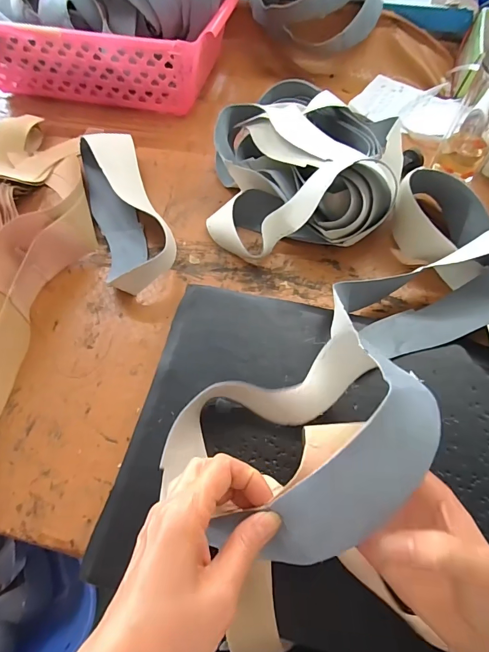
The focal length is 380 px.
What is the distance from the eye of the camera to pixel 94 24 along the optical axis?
0.578 metres

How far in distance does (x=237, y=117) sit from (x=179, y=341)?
0.354 meters

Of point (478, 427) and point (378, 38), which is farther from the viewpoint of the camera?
point (378, 38)

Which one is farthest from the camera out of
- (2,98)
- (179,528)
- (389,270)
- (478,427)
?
(2,98)

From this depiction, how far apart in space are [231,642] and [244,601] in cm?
2.9

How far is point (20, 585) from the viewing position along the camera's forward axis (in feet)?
2.731

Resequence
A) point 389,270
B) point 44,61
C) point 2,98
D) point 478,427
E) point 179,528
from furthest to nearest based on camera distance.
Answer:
point 2,98 → point 44,61 → point 389,270 → point 478,427 → point 179,528

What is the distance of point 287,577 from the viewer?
1.416ft

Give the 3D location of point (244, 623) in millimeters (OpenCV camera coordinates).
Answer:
(0, 239, 305)

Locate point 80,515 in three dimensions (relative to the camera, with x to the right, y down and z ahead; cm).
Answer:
(-15.5, 17.9, 35.8)

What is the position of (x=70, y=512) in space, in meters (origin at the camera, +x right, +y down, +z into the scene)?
(-0.166, 0.177, 0.360)

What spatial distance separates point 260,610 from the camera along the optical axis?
1.004 feet

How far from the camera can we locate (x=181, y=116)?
25.07 inches

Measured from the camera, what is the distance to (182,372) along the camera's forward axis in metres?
0.408

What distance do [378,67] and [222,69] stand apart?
0.988 ft

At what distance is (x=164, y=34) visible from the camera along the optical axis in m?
0.580

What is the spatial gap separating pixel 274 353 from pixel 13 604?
2.883ft

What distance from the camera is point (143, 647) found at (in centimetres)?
18.1

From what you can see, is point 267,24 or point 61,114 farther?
point 267,24

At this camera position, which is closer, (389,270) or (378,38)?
(389,270)

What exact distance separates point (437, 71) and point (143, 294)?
0.695m

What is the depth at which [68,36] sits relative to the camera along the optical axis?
21.20 inches

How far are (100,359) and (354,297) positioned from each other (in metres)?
0.302
